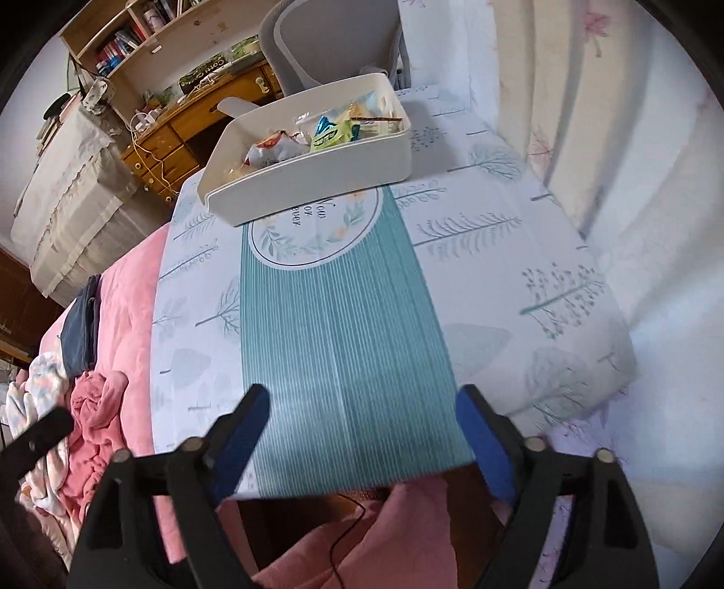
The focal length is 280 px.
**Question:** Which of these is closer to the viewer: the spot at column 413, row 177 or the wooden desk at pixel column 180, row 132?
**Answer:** Going with the spot at column 413, row 177.

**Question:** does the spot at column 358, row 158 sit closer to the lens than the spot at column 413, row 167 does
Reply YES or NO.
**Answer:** YES

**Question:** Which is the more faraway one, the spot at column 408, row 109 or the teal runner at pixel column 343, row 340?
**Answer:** The spot at column 408, row 109, it's more distant.

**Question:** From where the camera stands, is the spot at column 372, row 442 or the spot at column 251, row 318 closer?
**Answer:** Should be the spot at column 372, row 442.

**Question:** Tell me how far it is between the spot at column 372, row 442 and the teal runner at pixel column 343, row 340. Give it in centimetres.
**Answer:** About 10.9 centimeters.

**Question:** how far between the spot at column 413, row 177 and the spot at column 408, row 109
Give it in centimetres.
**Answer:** Roughly 21.5 centimeters in a straight line.

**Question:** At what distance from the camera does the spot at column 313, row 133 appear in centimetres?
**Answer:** About 34.3 centimeters.

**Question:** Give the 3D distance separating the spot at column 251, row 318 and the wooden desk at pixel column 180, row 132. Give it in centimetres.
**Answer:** Roughly 121.7 centimeters.

